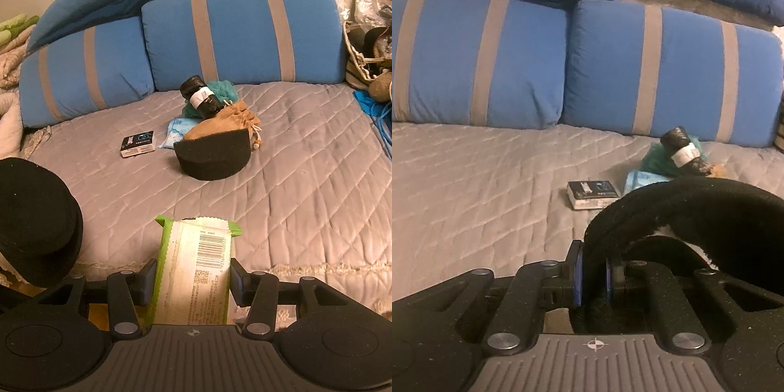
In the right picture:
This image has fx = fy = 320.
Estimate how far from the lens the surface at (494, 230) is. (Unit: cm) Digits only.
40
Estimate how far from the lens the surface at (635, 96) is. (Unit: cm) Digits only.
67
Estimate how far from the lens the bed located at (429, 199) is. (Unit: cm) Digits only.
44
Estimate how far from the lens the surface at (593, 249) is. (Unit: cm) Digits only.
12
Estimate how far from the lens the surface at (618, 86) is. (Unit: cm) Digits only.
67
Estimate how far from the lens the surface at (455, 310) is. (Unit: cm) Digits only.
7
